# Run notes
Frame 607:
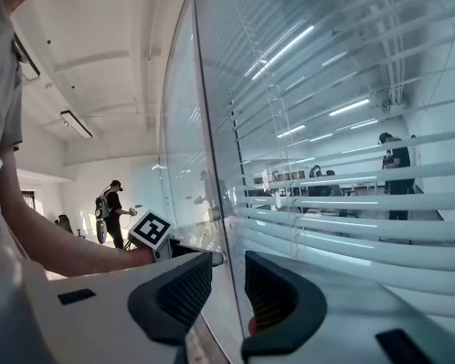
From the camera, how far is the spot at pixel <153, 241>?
22.2cm
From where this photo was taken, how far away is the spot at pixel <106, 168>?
342.7cm
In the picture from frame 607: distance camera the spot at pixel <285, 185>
16.4cm
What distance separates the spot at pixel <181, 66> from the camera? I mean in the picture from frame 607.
55.2cm
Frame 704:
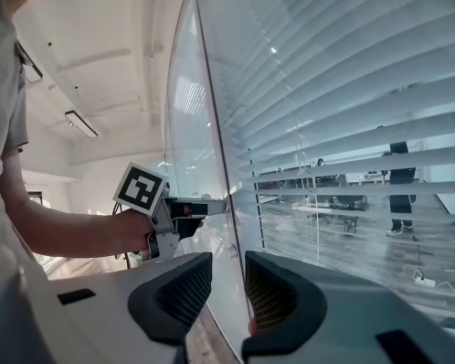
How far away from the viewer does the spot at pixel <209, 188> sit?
41.8cm
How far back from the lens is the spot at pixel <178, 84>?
74.2cm
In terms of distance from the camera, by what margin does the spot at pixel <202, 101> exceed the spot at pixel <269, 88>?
19.0cm
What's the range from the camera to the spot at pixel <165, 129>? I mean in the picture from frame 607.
125.8cm
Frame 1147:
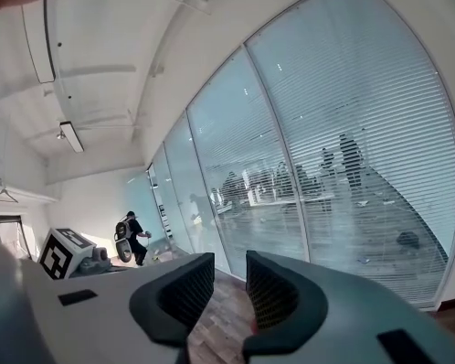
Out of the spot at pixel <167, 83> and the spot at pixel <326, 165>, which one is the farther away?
The spot at pixel <167, 83>
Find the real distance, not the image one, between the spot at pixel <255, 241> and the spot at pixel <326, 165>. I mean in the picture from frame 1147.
97.9cm
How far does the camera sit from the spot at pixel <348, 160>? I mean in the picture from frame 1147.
67.1cm
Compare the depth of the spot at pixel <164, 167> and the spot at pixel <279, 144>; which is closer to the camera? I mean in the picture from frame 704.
The spot at pixel <279, 144>
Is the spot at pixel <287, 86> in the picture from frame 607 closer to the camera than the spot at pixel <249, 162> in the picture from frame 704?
Yes
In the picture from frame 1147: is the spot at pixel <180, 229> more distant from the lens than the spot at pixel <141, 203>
No
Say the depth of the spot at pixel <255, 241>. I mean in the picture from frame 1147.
133.8cm
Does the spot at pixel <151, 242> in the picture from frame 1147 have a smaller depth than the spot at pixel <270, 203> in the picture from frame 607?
No
